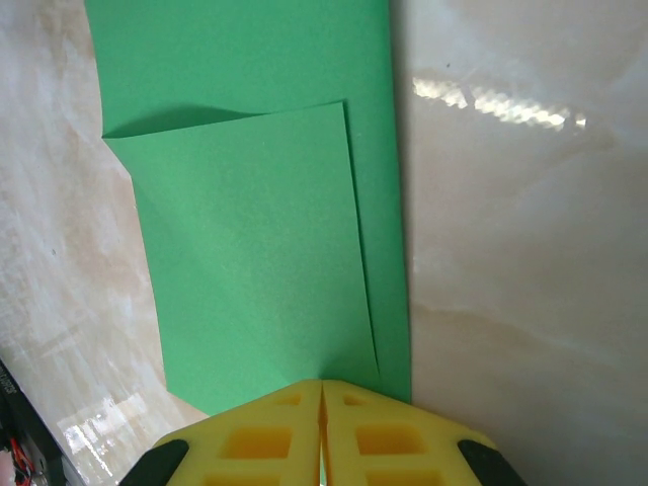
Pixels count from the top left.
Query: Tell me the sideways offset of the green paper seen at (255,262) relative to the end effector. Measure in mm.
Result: Left by 17mm.
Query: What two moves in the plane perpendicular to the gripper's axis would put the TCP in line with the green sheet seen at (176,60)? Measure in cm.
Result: Left by 3.6cm; up by 7.2cm.
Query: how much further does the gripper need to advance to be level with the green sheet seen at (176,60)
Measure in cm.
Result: 3.5cm.
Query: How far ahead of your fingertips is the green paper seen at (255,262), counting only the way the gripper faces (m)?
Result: 0.014m.
